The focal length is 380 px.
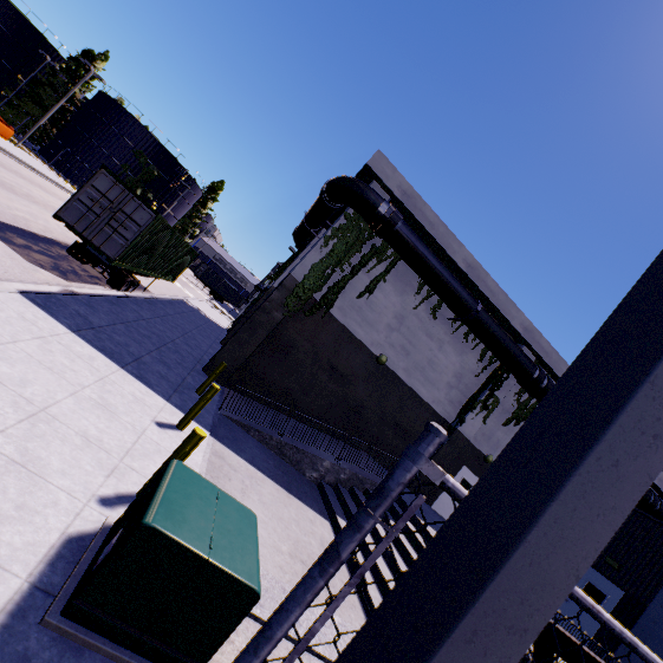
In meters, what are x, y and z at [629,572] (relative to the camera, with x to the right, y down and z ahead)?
(9.74, 7.89, 11.69)

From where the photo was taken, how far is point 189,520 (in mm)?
3586

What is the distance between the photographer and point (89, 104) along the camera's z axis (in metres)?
55.0

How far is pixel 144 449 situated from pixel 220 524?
10.5ft

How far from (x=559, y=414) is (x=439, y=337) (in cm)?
1656

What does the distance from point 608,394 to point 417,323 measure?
16.1 m

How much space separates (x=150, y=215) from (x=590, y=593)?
65.1ft

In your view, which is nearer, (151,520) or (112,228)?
(151,520)

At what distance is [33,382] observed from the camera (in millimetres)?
5825

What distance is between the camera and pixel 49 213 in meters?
20.8

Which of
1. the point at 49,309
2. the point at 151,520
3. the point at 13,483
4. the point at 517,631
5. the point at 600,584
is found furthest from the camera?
the point at 600,584

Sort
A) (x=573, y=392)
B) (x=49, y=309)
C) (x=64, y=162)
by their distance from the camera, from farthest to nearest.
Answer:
(x=64, y=162) → (x=49, y=309) → (x=573, y=392)

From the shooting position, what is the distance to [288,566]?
658cm

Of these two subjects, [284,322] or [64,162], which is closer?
[284,322]

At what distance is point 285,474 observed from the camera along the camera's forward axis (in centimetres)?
1095

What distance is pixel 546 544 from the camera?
0.66 m

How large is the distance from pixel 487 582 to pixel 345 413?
1572cm

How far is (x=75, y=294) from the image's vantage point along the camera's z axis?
11.0 meters

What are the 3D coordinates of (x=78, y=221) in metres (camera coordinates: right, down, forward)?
(-8.41, -3.64, 13.11)

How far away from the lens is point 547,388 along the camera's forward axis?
16159 mm

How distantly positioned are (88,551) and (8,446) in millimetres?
1623

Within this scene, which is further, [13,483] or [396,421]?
[396,421]

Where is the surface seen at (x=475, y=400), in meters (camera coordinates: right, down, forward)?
(6.59, 3.15, 16.88)
